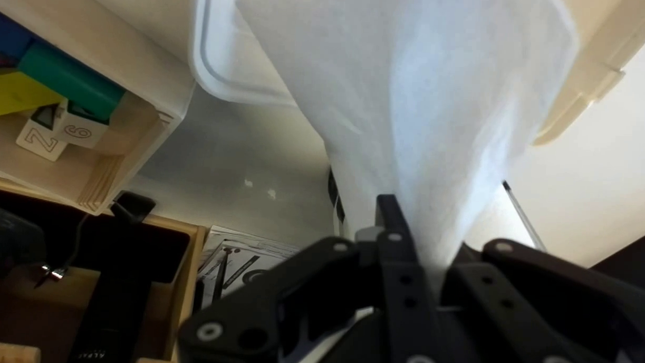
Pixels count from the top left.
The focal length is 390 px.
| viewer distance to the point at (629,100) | 35.3 centimetres |
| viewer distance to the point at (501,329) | 7.8 centimetres |
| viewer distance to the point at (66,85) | 26.7 centimetres |
